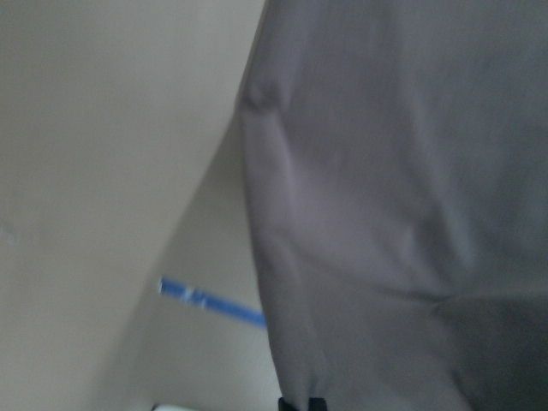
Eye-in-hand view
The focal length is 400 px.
- the surface at (453,80) range from camera (inches): 11.5
- the surface at (473,59) to the surface at (427,208) straight line (inches): 4.5
- the surface at (9,49) z-depth (inches): 10.4
- distance from the surface at (9,49) to the surface at (455,276) (inches): 13.8
- measured depth of the surface at (84,257) (inches): 11.0
- the surface at (473,59) observed depth (inches): 11.5
- the surface at (455,276) camera distance (inches): 11.7
- viewer distance to the surface at (427,208) (inches): 11.7
